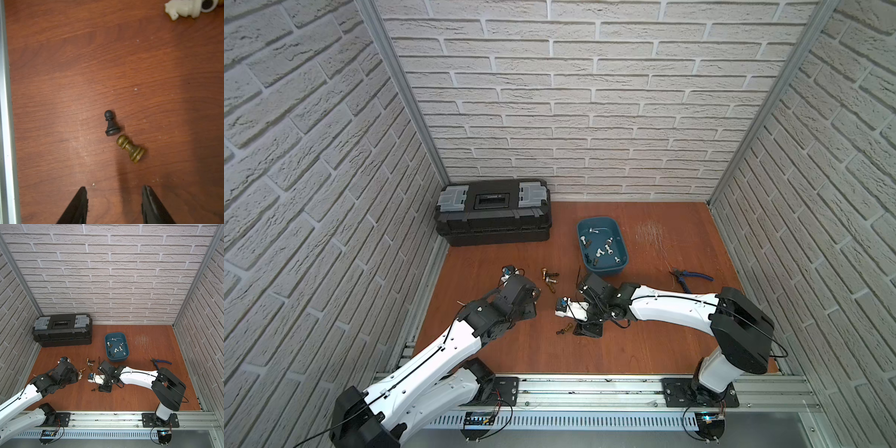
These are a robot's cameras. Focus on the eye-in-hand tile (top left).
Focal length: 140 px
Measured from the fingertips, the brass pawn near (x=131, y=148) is 45 mm away.
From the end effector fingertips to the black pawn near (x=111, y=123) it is 60 mm.
